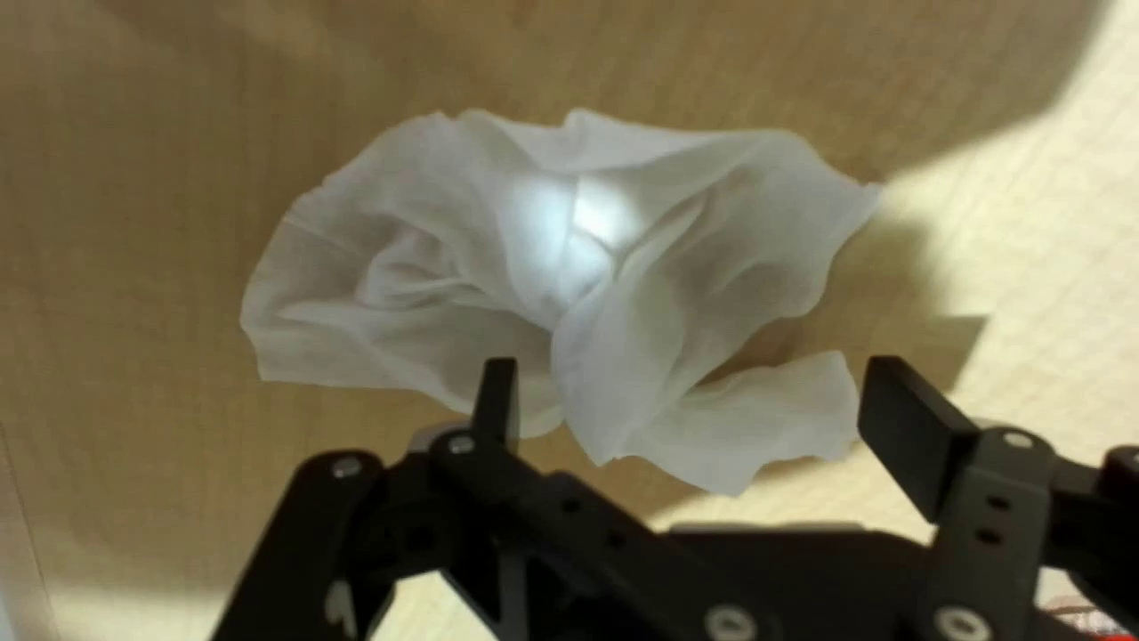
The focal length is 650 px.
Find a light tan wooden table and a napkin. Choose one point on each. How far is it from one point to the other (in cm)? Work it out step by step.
Light tan wooden table: pixel (134, 462), depth ≈ 20.1 cm
Napkin: pixel (614, 294), depth ≈ 14.7 cm
Offset across the image ≈ 15.2 cm
Depth offset = 20.1 − 14.7 = 5.4 cm
Total distance = √(offset across the image² + depth offset²) = √(15.2² + 5.4²) = 16.1 cm
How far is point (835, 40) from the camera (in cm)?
12.8
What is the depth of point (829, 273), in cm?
16.3
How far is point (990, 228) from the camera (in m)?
0.157
